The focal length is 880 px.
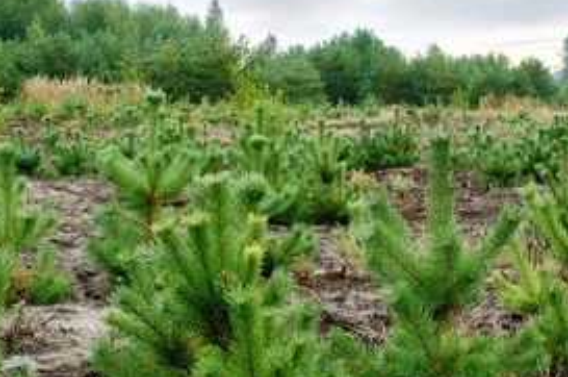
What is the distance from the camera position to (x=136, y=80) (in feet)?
85.8

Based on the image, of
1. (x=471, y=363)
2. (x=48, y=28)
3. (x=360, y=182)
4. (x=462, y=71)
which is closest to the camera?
(x=471, y=363)

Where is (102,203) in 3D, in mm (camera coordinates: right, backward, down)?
(-1883, -9114, 153)

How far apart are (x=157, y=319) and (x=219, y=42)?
29648 millimetres

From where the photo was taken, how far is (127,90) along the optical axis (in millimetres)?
22870

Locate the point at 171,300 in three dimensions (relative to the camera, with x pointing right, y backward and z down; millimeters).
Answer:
(-385, -2994, 385)

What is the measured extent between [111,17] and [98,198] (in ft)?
183

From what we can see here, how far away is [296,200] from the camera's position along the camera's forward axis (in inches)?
293

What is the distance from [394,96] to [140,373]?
128 ft

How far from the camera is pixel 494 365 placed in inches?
140

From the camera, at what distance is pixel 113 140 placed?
11749mm

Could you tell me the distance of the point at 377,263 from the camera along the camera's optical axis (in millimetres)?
3592

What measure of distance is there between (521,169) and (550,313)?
24.3 ft

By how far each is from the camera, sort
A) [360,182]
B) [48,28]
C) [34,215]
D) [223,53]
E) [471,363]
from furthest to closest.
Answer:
1. [48,28]
2. [223,53]
3. [360,182]
4. [34,215]
5. [471,363]

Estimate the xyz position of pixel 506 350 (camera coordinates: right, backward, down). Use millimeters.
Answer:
(947, -3719, 691)

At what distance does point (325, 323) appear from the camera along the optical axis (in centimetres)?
511

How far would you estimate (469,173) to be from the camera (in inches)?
496

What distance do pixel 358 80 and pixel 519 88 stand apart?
761 centimetres

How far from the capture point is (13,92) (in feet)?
99.3

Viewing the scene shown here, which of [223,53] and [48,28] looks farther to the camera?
[48,28]

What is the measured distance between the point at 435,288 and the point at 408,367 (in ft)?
1.12

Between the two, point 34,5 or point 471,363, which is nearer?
point 471,363
